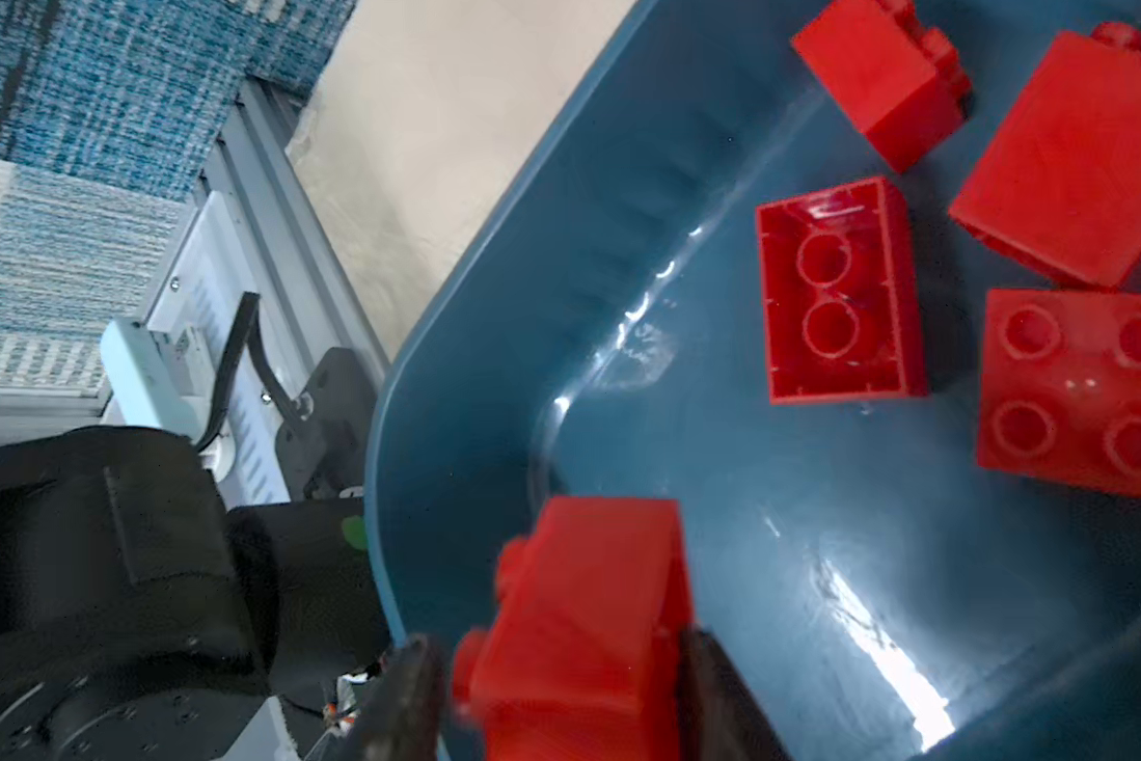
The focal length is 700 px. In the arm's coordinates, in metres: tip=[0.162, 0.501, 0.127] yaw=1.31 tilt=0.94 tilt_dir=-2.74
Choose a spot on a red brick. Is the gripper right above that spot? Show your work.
Red brick: at (589, 691)
Where the gripper would land: (847, 582)
Error right in the image ≈ 0.015 m, ignoring height (the point only appears left of the landing spot because of the viewpoint)
Error up in the image ≈ 0.005 m, ignoring height (the point only appears below the landing spot because of the viewpoint)
Image right, in the arm's axes = (cos(yaw), sin(yaw)) = (cos(1.31), sin(1.31)) = (0.258, 0.966)
Image up, in the arm's axes = (-sin(yaw), cos(yaw)) = (-0.966, 0.258)
Move = error right × image right + error up × image up = 0.015 × (0.258, 0.966) + 0.005 × (-0.966, 0.258) = (-0.001, 0.016) m
New position = tip + move = (0.162, 0.501) + (-0.001, 0.016) = (0.161, 0.517) m
Length of the move = √((-0.001)² + 0.016²) = 0.016 m
Lined up (within 0.02 m)? 0.016 < 0.02, so yes
